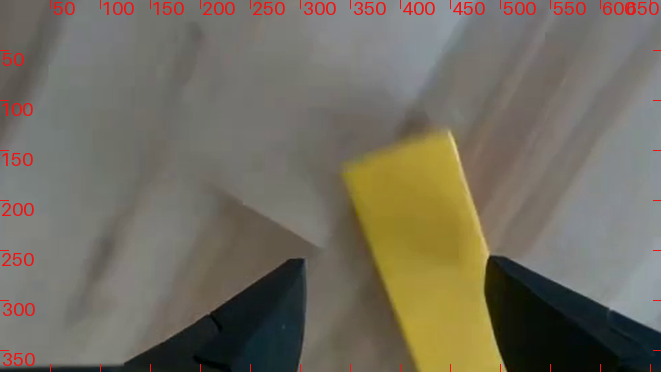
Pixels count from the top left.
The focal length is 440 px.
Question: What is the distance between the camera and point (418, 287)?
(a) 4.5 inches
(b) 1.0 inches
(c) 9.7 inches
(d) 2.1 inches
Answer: (a) 4.5 inches

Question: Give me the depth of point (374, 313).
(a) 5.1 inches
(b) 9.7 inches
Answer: (a) 5.1 inches

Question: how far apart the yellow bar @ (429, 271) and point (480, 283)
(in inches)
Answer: 0.6 inches

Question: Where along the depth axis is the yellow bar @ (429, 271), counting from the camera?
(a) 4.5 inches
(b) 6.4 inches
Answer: (a) 4.5 inches

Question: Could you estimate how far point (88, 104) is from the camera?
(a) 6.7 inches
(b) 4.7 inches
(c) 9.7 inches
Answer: (b) 4.7 inches

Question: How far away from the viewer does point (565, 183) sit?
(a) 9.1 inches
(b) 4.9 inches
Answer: (b) 4.9 inches

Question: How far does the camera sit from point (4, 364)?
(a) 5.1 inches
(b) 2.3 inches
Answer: (a) 5.1 inches

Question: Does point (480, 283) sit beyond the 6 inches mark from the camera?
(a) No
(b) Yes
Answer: (a) No

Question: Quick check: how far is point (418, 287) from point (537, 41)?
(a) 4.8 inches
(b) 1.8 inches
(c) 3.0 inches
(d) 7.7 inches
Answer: (c) 3.0 inches

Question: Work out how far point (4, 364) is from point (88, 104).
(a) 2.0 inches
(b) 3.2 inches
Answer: (b) 3.2 inches

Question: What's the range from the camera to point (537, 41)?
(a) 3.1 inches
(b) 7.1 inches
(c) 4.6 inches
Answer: (c) 4.6 inches

